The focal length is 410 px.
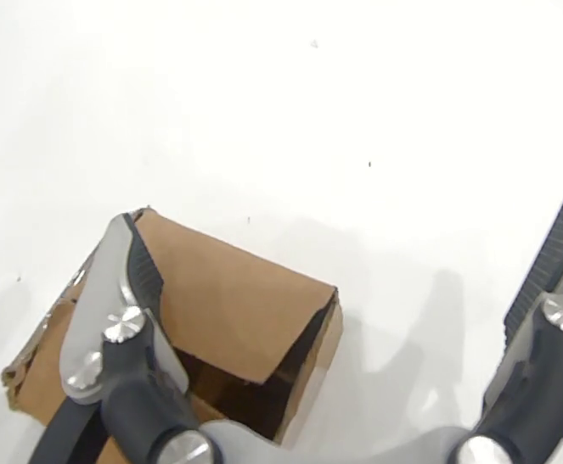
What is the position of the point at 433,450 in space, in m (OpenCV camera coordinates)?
(0.023, 0.033, 0.061)

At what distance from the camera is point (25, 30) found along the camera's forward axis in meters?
0.32

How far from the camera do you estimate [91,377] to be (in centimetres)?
8.3

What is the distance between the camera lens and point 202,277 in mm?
143

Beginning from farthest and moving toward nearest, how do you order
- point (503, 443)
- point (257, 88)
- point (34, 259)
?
1. point (257, 88)
2. point (34, 259)
3. point (503, 443)

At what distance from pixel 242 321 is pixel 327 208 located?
11.1 cm

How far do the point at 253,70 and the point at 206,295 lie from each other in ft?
0.62

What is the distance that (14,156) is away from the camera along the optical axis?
0.27 metres

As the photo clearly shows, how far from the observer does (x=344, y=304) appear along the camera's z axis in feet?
0.69

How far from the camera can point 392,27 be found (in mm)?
276

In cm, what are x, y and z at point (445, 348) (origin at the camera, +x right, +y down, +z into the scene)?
(8.1, 5.7, 19.6)

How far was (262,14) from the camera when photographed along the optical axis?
11.67 inches

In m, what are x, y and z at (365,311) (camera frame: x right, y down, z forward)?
(0.045, 0.040, 0.207)

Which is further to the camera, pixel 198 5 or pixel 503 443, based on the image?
pixel 198 5

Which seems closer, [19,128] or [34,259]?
[34,259]

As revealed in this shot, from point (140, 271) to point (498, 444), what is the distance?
82 millimetres

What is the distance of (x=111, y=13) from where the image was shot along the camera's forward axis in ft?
1.04

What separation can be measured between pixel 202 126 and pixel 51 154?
10.0 centimetres

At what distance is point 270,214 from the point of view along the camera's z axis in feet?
0.77

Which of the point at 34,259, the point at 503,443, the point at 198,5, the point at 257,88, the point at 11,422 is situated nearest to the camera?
the point at 503,443

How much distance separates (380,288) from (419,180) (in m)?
0.07

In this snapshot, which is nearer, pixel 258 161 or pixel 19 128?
pixel 258 161

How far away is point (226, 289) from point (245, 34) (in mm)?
222
